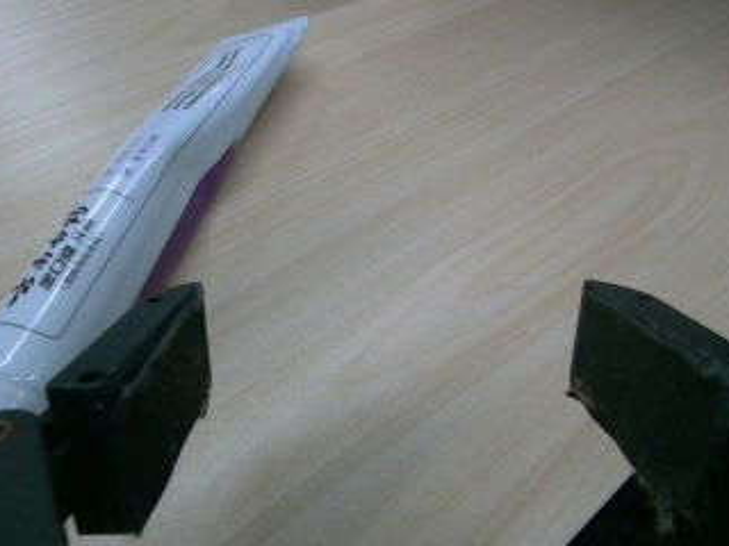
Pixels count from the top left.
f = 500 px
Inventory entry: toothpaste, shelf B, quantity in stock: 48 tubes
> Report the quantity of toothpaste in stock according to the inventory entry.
The entry lists 48 tubes of toothpaste in stock.
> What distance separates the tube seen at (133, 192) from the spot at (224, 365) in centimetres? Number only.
5.6
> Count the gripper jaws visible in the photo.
Two jaws
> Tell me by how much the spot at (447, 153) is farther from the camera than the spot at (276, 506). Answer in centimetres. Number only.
7.7
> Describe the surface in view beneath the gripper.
Light wood-grain tabletop
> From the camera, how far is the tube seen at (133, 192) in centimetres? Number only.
13.9
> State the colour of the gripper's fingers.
The gripper's fingers are black.
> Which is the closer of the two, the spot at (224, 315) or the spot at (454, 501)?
spot at (454, 501)
